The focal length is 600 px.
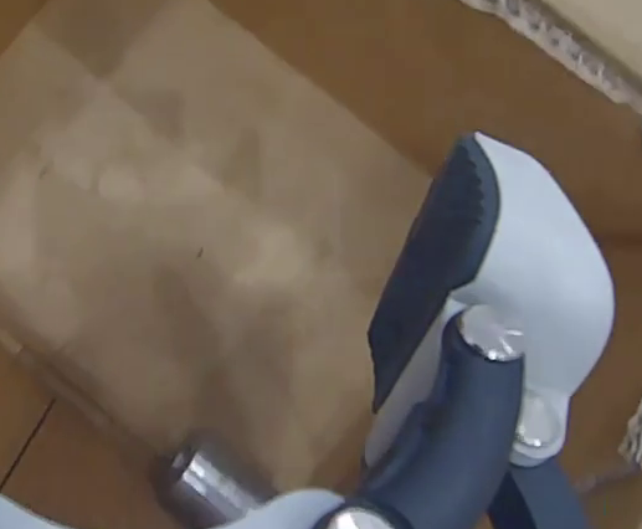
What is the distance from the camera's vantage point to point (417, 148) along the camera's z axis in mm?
334

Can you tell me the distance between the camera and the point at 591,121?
0.747 feet

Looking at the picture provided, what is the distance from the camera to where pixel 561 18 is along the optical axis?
19.9 cm

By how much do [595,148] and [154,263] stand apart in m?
0.21

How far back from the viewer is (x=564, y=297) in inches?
3.81

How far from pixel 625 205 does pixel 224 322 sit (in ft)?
0.61

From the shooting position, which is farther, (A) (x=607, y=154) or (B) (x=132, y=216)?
(B) (x=132, y=216)

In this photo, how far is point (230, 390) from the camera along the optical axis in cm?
33.0

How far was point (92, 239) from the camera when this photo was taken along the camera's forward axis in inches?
12.18

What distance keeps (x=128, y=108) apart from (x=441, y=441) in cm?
27.8

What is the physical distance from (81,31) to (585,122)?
0.806 feet

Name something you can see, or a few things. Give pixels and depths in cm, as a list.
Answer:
- small metal cylinder [204,477]: 30.7 cm
- brown box floor [138,157]: 31.5 cm

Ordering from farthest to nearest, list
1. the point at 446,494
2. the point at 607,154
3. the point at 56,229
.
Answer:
the point at 56,229
the point at 607,154
the point at 446,494

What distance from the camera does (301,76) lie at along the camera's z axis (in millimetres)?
339

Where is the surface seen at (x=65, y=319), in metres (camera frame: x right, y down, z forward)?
(-0.132, 0.035, 0.306)

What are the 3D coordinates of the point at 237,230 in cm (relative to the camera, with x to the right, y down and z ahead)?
(-4.6, -1.3, 33.1)

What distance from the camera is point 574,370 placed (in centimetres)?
9.8

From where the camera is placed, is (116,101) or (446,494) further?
(116,101)
